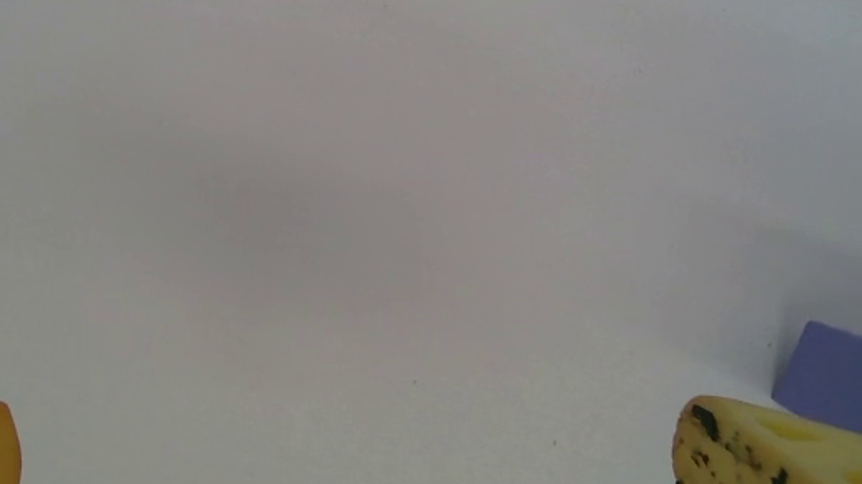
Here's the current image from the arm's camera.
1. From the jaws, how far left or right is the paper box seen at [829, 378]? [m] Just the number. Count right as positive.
+0.212
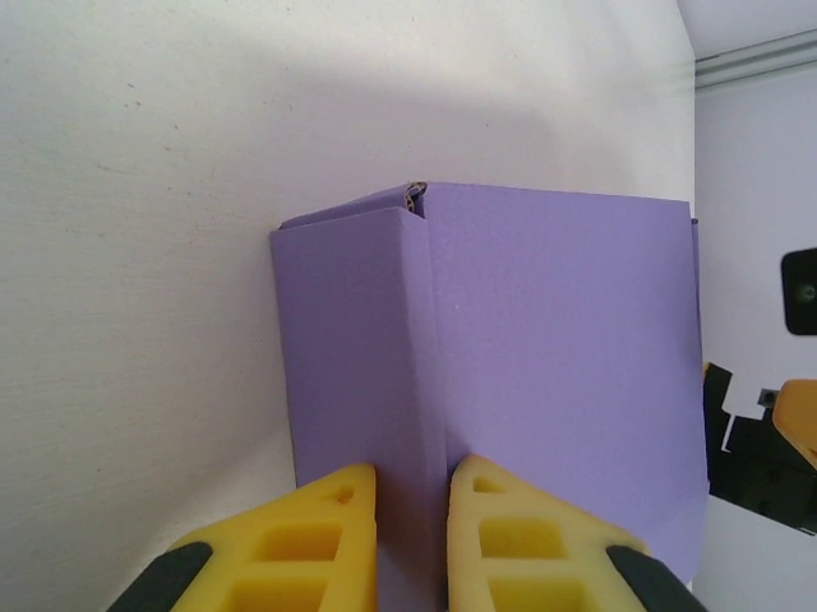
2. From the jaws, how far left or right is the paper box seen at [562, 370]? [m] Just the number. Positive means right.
+0.033
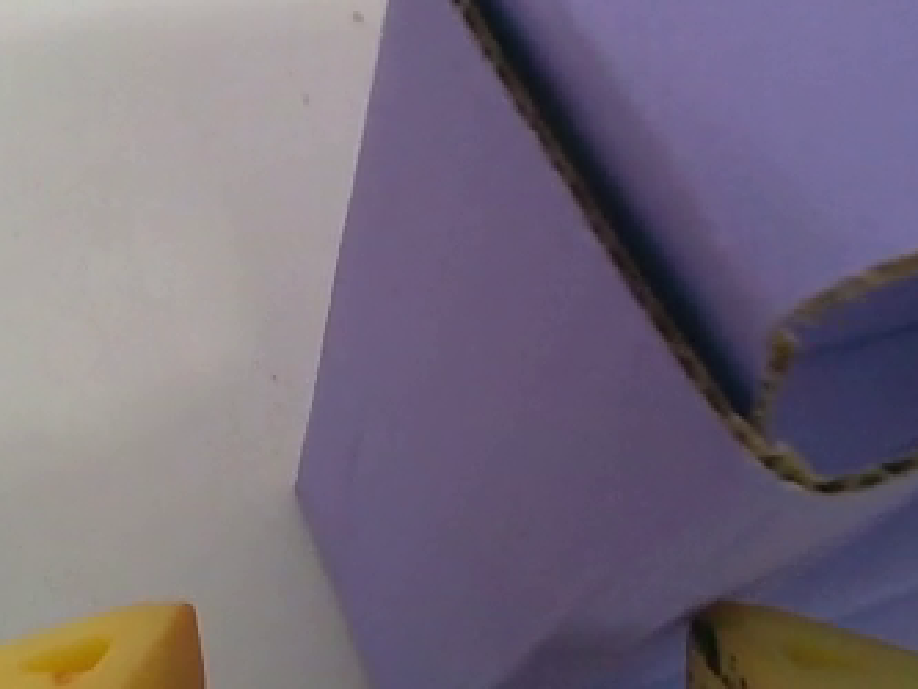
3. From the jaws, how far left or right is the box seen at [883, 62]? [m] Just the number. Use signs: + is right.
+0.028
